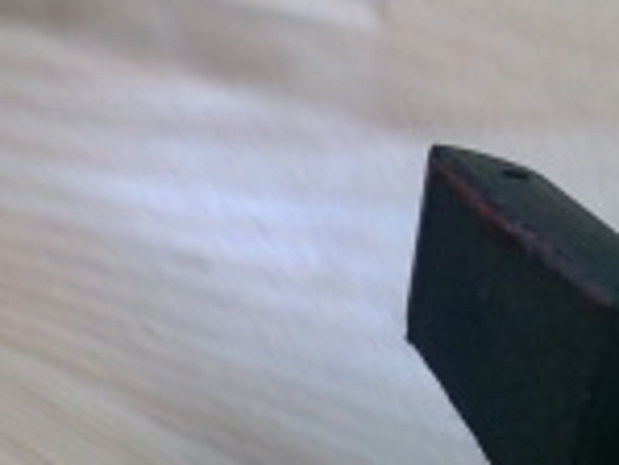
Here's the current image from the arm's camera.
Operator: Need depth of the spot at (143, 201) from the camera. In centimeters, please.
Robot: Roughly 18.2cm.
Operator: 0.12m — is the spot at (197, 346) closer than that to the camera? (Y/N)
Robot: N
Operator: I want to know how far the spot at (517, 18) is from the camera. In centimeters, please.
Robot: I'd say 19.4cm.
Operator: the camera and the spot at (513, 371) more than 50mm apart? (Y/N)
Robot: Y
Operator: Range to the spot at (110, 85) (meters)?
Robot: I'd say 0.198m.
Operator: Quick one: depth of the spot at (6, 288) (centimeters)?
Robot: It's about 17.6cm away.
